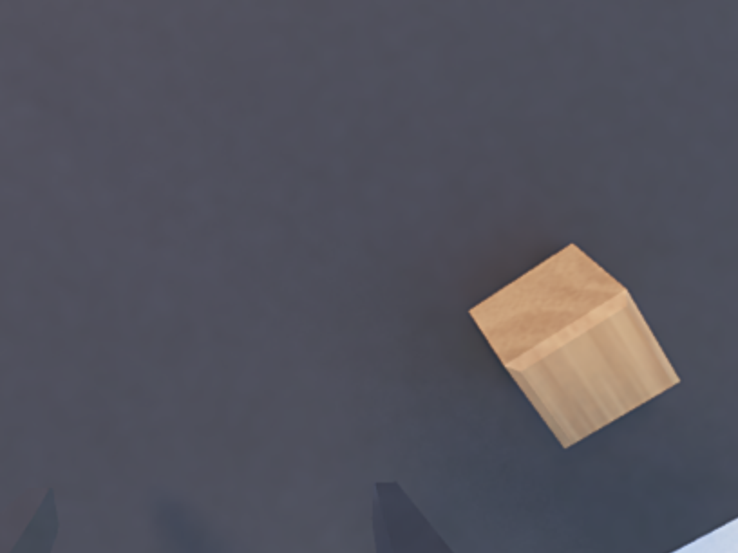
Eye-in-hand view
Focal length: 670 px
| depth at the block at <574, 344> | 3.9 in |
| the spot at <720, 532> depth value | 6.0 in |
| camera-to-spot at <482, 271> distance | 4.5 in |
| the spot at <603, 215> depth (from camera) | 4.5 in |
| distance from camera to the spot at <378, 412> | 4.8 in |
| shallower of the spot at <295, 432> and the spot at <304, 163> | the spot at <304, 163> |
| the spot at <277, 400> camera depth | 4.7 in |
